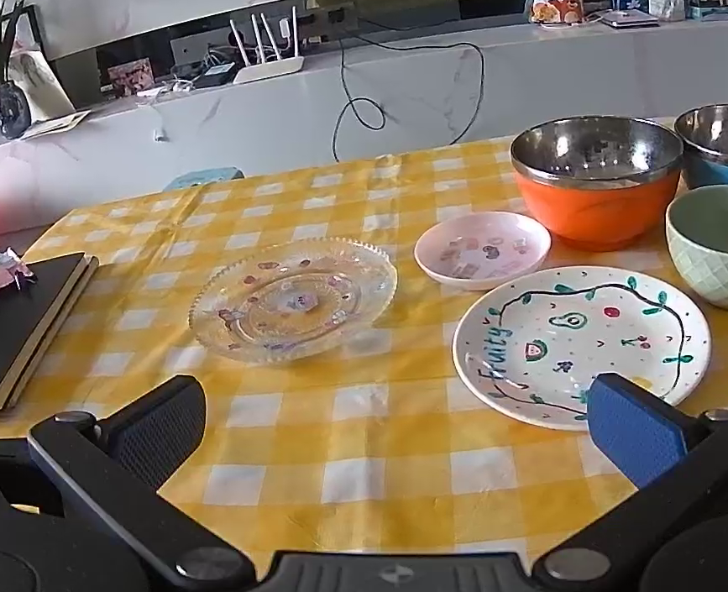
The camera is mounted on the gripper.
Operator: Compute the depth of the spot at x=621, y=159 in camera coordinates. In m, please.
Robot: approximately 0.420 meters
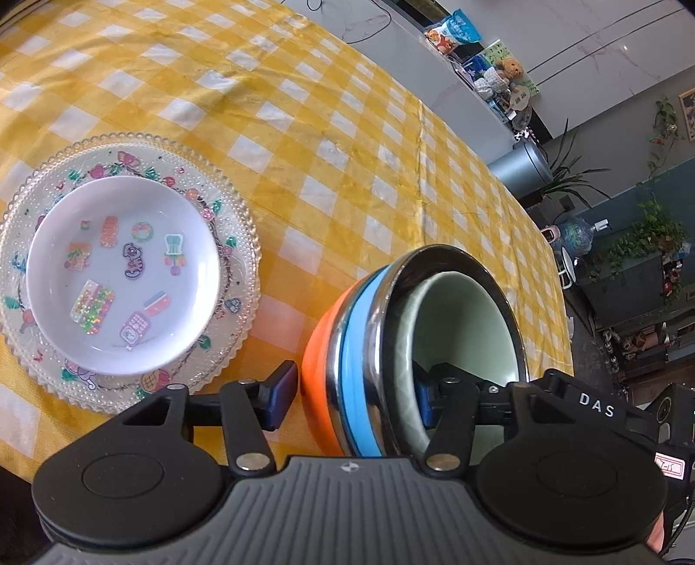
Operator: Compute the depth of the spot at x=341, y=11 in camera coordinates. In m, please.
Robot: approximately 0.962 meters
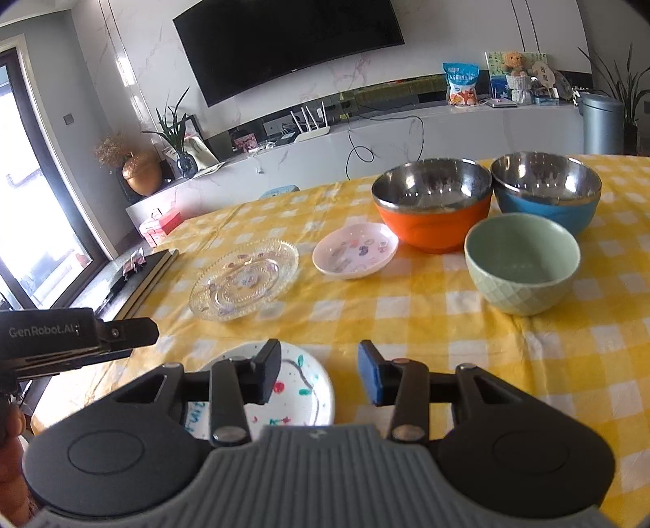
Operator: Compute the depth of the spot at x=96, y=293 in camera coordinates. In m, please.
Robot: approximately 1.706 meters
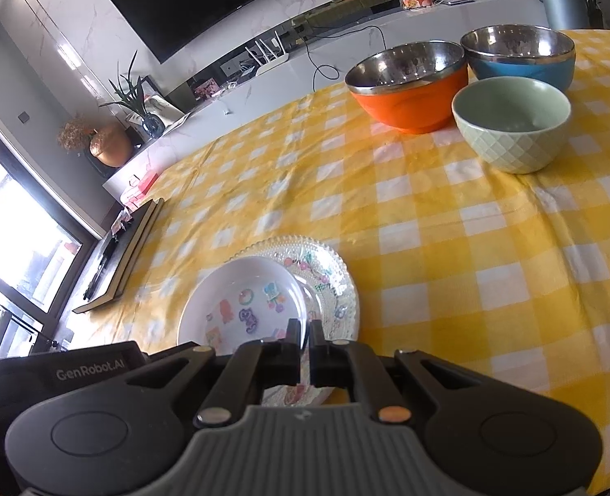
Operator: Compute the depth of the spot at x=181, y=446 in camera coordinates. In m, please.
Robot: approximately 0.044 meters
